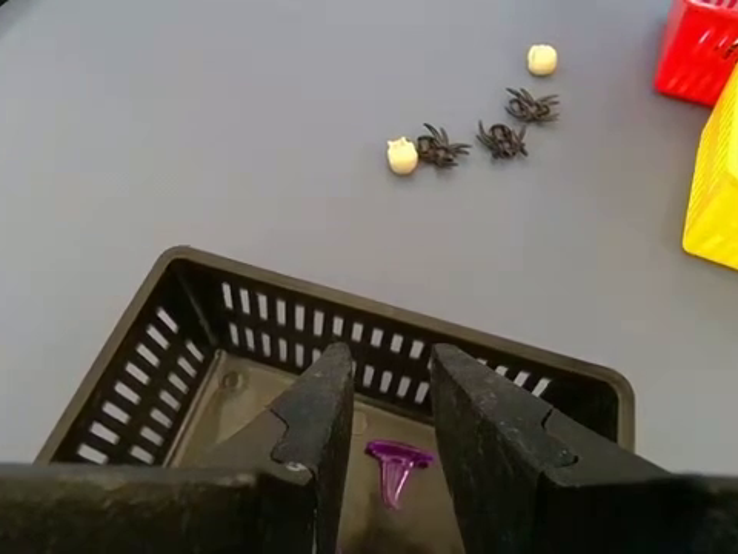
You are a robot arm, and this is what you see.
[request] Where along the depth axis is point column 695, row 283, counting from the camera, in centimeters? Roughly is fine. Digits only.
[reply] 24
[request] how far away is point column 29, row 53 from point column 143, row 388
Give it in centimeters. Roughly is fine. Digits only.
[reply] 26
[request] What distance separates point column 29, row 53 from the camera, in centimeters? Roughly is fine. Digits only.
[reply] 30
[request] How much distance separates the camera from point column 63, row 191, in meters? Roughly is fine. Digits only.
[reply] 0.24
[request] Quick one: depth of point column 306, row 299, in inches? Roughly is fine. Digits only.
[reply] 6
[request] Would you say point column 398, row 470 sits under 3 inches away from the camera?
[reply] No.
